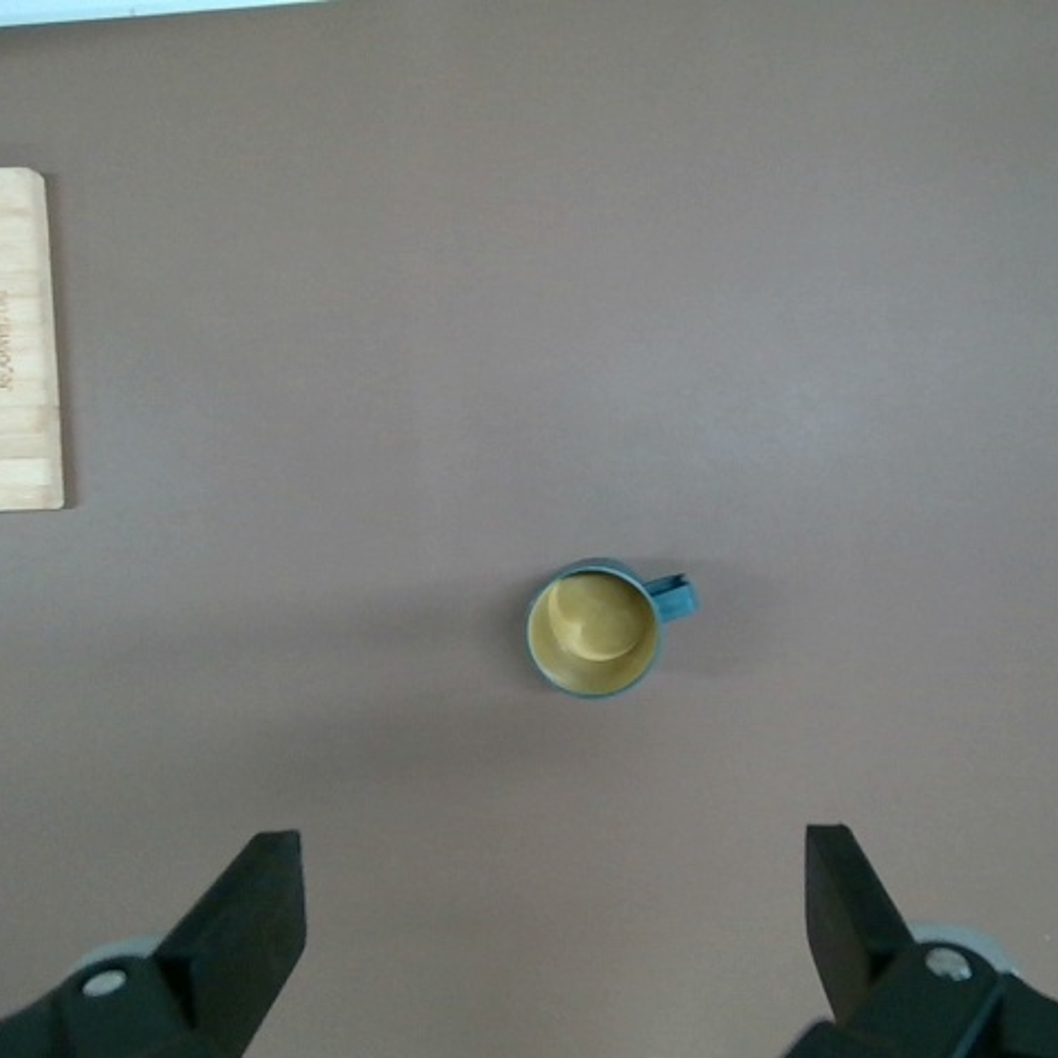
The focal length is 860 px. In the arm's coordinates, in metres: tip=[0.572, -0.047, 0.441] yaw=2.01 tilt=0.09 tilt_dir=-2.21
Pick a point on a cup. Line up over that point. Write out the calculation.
Cup: pixel (598, 618)
Going straight down, the gripper lands at: (617, 597)
Gap right in the picture ≈ -0.013 m
Gap up in the picture ≈ -0.015 m
Picture right, in the arm's axes = (cos(yaw), sin(yaw)) = (cos(2.01), sin(2.01)) = (-0.425, 0.905)
Picture up, in the arm's axes = (-sin(yaw), cos(yaw)) = (-0.905, -0.425)
Move = gap right · picture right + gap up · picture up = -0.013 · (-0.425, 0.905) + (-0.015) · (-0.905, -0.425) = (0.019, -0.005) m
Goal = tip + move = (0.572, -0.047) + (0.019, -0.005) = (0.591, -0.052) m
Length of the move = √(0.019² + (-0.005)²) = 0.01965 m
Already lined up (within 0.02 m)? 0.01965 < 0.02, so yes
